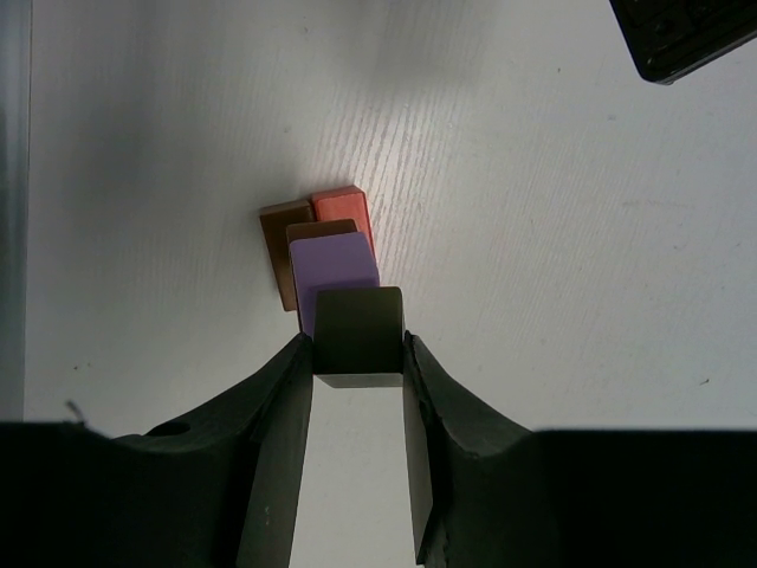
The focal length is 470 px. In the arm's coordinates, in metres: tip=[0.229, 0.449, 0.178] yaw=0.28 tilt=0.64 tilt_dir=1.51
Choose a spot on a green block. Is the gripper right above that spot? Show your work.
Green block: at (358, 320)
Going straight down, the gripper lands at: (359, 342)
Offset right in the image ~ 0.001 m
Offset up in the image ~ 0.006 m
Image right, in the arm's axes = (cos(yaw), sin(yaw)) = (cos(0.28), sin(0.28)) = (0.961, 0.276)
Image up, in the arm's axes = (-sin(yaw), cos(yaw)) = (-0.276, 0.961)
Move = offset right * image right + offset up * image up = 0.001 * (0.961, 0.276) + 0.006 * (-0.276, 0.961) = (-0.001, 0.006) m
Target = tip + move = (0.229, 0.449) + (-0.001, 0.006) = (0.228, 0.455) m
Length of the move = sqrt((-0.001)**2 + 0.006**2) = 0.006 m
Lined up (within 0.02 m)? 0.006 < 0.02, so yes
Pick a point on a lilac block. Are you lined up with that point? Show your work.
Lilac block: at (337, 260)
Going straight down, the gripper lands at: (359, 342)
Offset right in the image ~ -0.002 m
Offset up in the image ~ 0.019 m
Image right, in the arm's axes = (cos(yaw), sin(yaw)) = (cos(0.28), sin(0.28)) = (0.961, 0.276)
Image up, in the arm's axes = (-sin(yaw), cos(yaw)) = (-0.276, 0.961)
Move = offset right * image right + offset up * image up = -0.002 * (0.961, 0.276) + 0.019 * (-0.276, 0.961) = (-0.007, 0.018) m
Target = tip + move = (0.229, 0.449) + (-0.007, 0.018) = (0.222, 0.467) m
Length of the move = sqrt((-0.007)**2 + 0.018**2) = 0.019 m
Lined up (within 0.02 m)? 0.019 < 0.02, so yes
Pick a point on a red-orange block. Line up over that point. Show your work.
Red-orange block: at (345, 201)
Going straight down, the gripper lands at: (359, 342)
Offset right in the image ~ 0.018 m (as if seen from straight overhead; perspective puts the point's pixel left of the landing spot)
Offset up in the image ~ 0.031 m
Image right, in the arm's axes = (cos(yaw), sin(yaw)) = (cos(0.28), sin(0.28)) = (0.961, 0.276)
Image up, in the arm's axes = (-sin(yaw), cos(yaw)) = (-0.276, 0.961)
Move = offset right * image right + offset up * image up = 0.018 * (0.961, 0.276) + 0.031 * (-0.276, 0.961) = (0.009, 0.035) m
Target = tip + move = (0.229, 0.449) + (0.009, 0.035) = (0.238, 0.484) m
Length of the move = sqrt(0.009**2 + 0.035**2) = 0.036 m
Lined up before the move (within 0.02 m)? 0.036 >= 0.02, so no
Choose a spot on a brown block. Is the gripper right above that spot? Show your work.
Brown block: at (316, 230)
Going straight down, the gripper lands at: (359, 342)
Offset right in the image ~ -0.006 m
Offset up in the image ~ 0.027 m
Image right, in the arm's axes = (cos(yaw), sin(yaw)) = (cos(0.28), sin(0.28)) = (0.961, 0.276)
Image up, in the arm's axes = (-sin(yaw), cos(yaw)) = (-0.276, 0.961)
Move = offset right * image right + offset up * image up = -0.006 * (0.961, 0.276) + 0.027 * (-0.276, 0.961) = (-0.013, 0.024) m
Target = tip + move = (0.229, 0.449) + (-0.013, 0.024) = (0.216, 0.473) m
Length of the move = sqrt((-0.013)**2 + 0.024**2) = 0.027 m
Lined up (within 0.02 m)? 0.027 >= 0.02, so no
